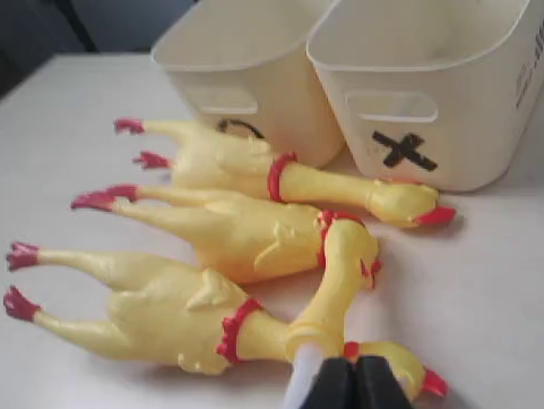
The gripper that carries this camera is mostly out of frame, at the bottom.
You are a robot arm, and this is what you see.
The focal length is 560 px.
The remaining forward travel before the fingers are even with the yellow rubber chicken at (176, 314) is 27.7 cm.
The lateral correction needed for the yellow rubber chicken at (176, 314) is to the left.
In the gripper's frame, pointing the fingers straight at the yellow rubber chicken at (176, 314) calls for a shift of 13.2 cm to the left and 12.0 cm down.
